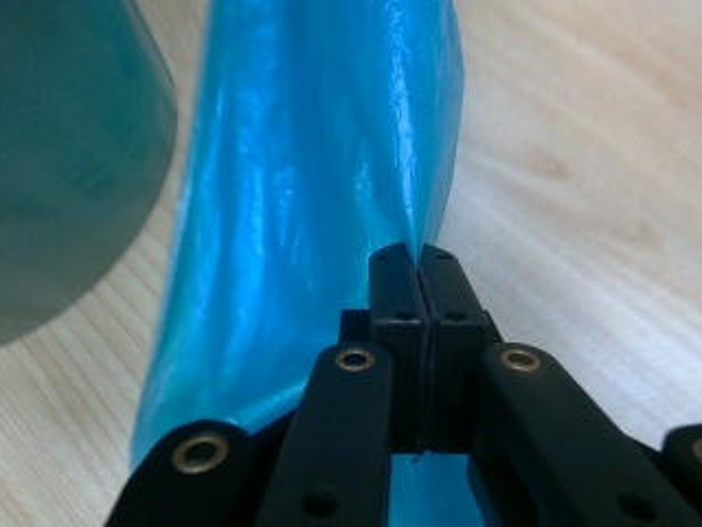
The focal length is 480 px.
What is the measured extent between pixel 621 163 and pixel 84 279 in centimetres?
18.6

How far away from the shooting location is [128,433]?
0.481 feet

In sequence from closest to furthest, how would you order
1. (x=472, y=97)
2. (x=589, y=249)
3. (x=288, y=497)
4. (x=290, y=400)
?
(x=288, y=497)
(x=290, y=400)
(x=589, y=249)
(x=472, y=97)

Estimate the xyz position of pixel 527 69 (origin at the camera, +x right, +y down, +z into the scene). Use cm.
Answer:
(6.6, -7.3, 17.6)

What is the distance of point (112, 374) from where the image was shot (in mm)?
153

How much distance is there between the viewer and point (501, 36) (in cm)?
18.1

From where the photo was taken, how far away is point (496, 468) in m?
0.07

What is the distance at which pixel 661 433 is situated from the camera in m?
0.13

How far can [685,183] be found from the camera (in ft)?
0.52

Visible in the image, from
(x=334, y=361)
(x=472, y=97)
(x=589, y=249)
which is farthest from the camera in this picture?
(x=472, y=97)

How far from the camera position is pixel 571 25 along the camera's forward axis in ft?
0.59

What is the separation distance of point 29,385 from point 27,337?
0.053 ft

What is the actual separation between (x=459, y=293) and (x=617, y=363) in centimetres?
8.4

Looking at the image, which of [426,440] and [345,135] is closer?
[426,440]

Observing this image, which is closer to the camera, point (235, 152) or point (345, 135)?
point (345, 135)

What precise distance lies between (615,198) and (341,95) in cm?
9.8

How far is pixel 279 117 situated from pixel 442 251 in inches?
3.57

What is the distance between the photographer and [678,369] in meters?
0.14

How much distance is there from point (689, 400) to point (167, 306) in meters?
0.16

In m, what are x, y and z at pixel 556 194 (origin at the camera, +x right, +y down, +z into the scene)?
(0.070, -0.023, 0.160)

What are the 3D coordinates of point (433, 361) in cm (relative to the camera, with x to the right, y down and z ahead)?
(1.4, 1.6, 7.9)

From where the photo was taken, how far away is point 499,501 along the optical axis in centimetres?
6.6

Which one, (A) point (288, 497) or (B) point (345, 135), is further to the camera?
(B) point (345, 135)
